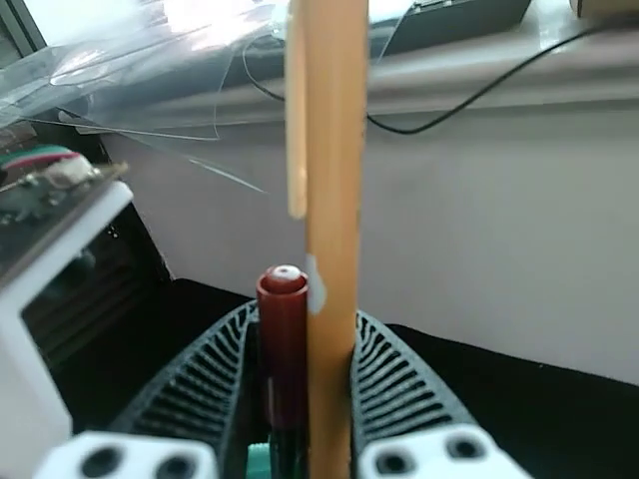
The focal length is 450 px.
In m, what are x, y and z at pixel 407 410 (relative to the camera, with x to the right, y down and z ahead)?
(0.015, 0.034, 0.089)

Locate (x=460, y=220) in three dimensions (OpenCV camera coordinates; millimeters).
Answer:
(106, -16, 365)

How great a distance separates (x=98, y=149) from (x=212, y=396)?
0.599m

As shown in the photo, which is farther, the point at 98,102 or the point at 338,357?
the point at 98,102

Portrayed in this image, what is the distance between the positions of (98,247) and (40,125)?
0.176 meters

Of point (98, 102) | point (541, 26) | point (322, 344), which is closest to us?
point (322, 344)

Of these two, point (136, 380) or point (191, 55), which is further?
point (136, 380)

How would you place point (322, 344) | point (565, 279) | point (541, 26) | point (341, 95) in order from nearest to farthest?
point (341, 95)
point (322, 344)
point (541, 26)
point (565, 279)

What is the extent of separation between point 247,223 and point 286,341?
1.410 ft

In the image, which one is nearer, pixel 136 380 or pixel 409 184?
pixel 409 184

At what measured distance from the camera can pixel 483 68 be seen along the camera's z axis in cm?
25.6

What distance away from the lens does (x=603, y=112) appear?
254mm

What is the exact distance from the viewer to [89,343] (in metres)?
0.620

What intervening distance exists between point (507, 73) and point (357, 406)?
0.725 feet

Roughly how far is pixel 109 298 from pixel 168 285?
83 mm

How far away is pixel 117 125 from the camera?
441 mm

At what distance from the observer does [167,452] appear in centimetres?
7.4

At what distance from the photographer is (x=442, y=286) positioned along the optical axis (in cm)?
43.0

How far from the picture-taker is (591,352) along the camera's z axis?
0.383 metres

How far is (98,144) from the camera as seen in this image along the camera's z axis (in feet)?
1.956

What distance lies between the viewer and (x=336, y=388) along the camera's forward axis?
11.1 cm

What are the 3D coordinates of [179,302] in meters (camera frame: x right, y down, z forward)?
(-0.216, 0.091, 0.648)

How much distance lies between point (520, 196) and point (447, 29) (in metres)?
0.124
